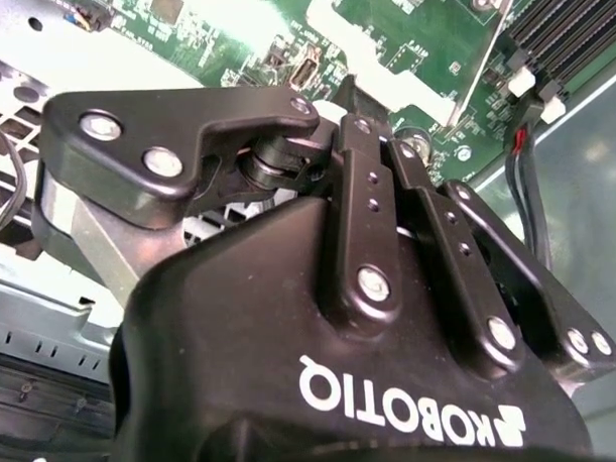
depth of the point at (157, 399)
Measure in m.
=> Roughly 0.047 m.
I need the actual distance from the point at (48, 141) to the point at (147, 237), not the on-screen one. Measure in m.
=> I get 0.022 m.
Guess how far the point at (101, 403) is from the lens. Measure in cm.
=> Its depth is about 20.0 cm.
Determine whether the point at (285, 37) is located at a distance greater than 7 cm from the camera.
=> yes
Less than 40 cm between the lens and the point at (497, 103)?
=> yes
